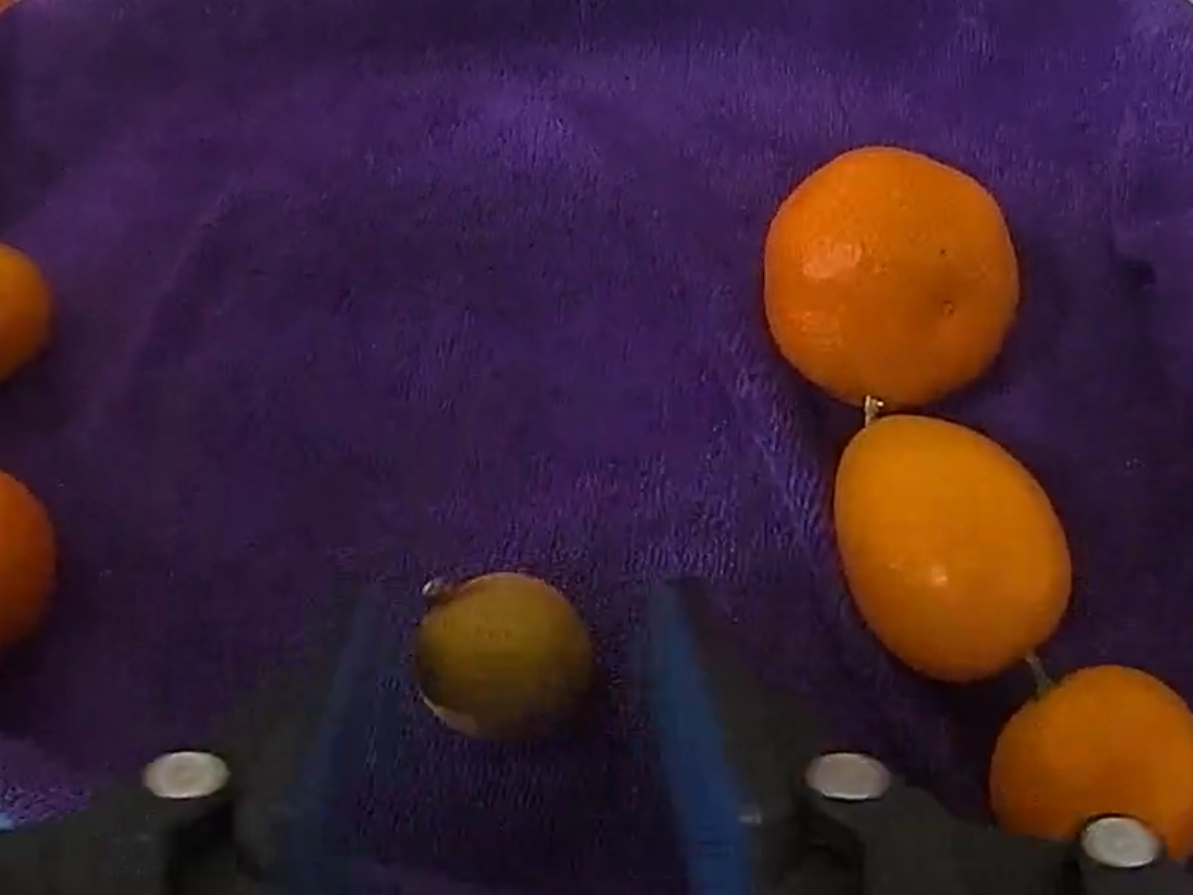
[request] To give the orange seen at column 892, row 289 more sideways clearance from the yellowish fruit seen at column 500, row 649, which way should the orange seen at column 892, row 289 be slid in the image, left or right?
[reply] Right.
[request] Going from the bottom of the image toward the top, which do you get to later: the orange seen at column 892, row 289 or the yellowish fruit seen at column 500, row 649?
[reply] The orange.
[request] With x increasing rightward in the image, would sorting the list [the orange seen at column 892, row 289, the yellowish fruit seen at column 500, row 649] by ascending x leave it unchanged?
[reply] No.
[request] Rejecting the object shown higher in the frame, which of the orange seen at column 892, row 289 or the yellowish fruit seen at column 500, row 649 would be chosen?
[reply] The yellowish fruit.
